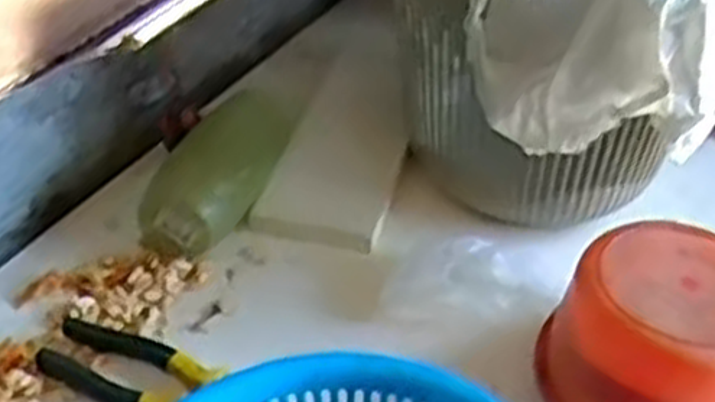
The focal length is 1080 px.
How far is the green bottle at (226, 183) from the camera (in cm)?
85.9
